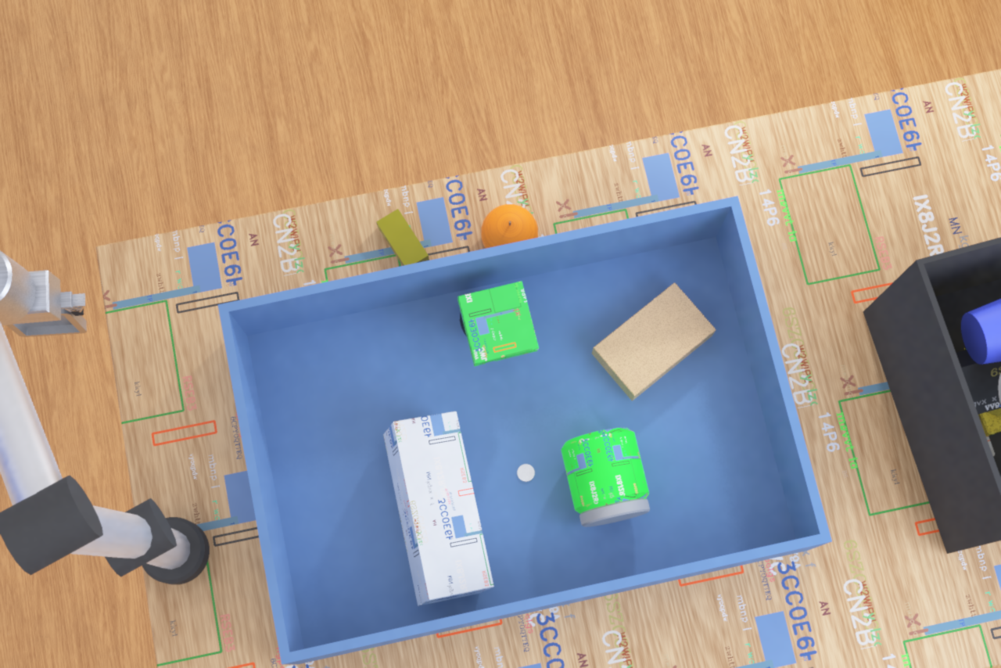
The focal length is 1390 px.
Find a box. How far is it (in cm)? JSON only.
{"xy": [653, 341], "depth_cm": 162.7}
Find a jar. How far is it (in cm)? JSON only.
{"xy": [606, 476], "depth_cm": 153.7}
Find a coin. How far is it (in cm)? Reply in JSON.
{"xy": [525, 472], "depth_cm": 162.2}
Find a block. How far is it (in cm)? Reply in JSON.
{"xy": [402, 238], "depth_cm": 167.0}
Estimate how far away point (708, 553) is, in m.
1.60
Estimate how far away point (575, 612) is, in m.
1.59
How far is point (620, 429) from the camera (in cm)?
156.2
